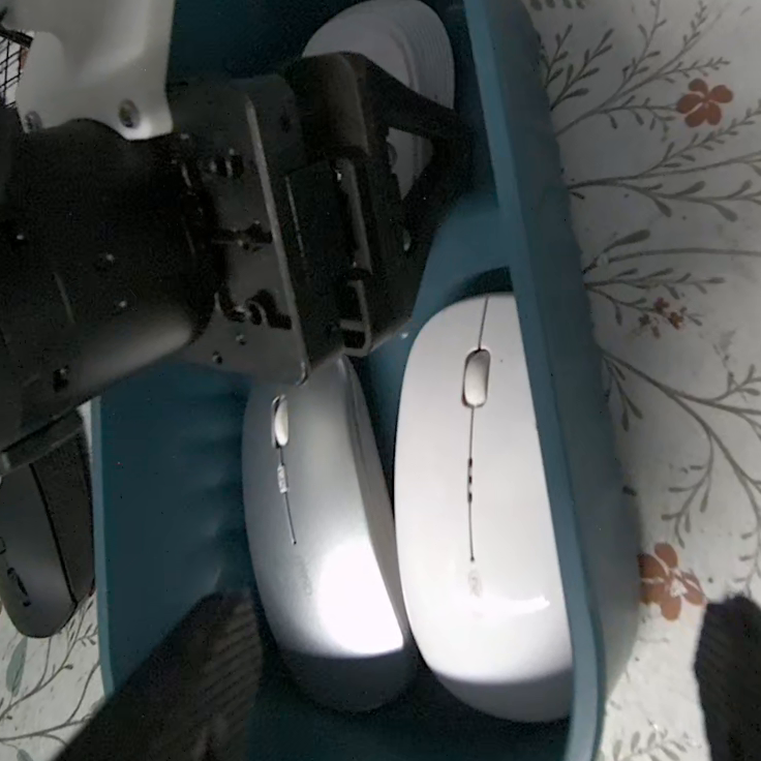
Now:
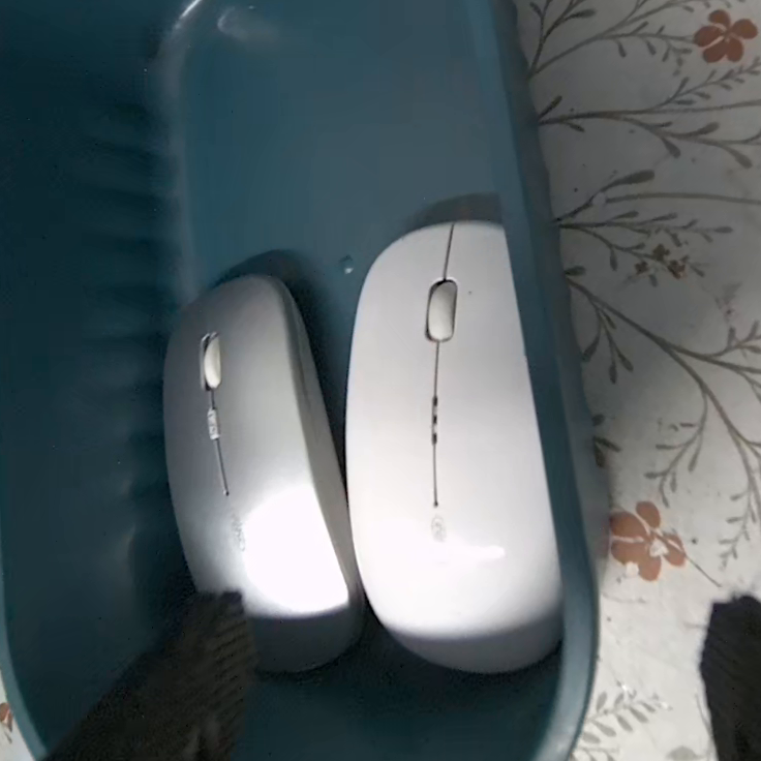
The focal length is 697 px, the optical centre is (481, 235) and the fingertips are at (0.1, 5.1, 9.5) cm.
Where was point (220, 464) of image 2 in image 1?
[288, 515]
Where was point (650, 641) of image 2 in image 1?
[677, 680]
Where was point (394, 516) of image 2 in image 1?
[437, 570]
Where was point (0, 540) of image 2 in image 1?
[106, 596]
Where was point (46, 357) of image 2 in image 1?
[147, 413]
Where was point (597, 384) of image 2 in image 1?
[613, 433]
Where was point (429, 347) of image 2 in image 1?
[465, 413]
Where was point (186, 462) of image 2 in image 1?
[260, 512]
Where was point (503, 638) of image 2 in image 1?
[536, 683]
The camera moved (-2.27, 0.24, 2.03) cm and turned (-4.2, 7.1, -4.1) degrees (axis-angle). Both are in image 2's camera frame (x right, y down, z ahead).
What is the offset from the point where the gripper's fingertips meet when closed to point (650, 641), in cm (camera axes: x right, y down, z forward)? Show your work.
In image 1: (677, 680)
Lens distortion: small
Corrected for the turn = (677, 680) rotated by (4.2, -7.1, 4.1) degrees = (552, 611)
Shift in x = 552 - 650 = -98 px
Pixels from centre = 552 - 481 = 71 px
Depth = (focal length · move right - pixels from centre · move ahead) / shift = (697 · (-2.27) - 71 · 2.03) / (-98) = (-1582.19 - 144.13) / (-98) = -1726.32 / (-98) = 17.6 cm
Right of the camera ≈ 4.3 cm
Down from the camera ≈ 9.6 cm
Offset = (right, down, depth) - fingertips = (4.3, 9.6, 17.6) - (0.1, 5.1, 9.5) = (4.2, 4.5, 8.1) cm
Would the fingertips close on that exact spot? no
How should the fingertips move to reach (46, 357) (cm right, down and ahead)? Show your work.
In image 1: (147, 413)
Lens distortion: small, but non-square pixels can throw off triangulation
Depth ≈ 20.9 cm
Right of the camera ≈ -13.1 cm
Down from the camera ≈ 3.4 cm
Offset = (right, down, depth) - fingertips = (-13.1, 3.4, 20.9) - (0.1, 5.1, 9.5) = (-13.2, -1.7, 11.4) cm
Would the fingertips close on that exact spot? no
